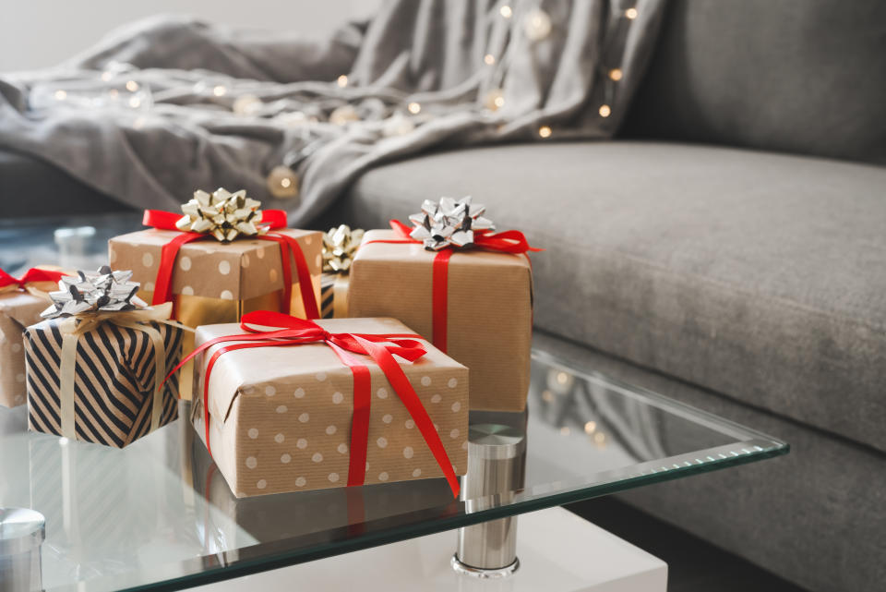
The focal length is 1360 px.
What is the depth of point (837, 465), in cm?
143.6
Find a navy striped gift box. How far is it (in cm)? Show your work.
Position in the image: (101, 380)
Opposite edges: (28, 379), (177, 382)
Size in pixels = sqrt((177 - 28)^2 + (382 - 379)^2) = 149 px
Physical size ≈ 13.0 cm
Distance from the camera = focal length * physical size / size in pixels = 1360 * 13.0 / 149 = 118.7 cm
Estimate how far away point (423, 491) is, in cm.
112.3
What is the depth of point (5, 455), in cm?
120.1
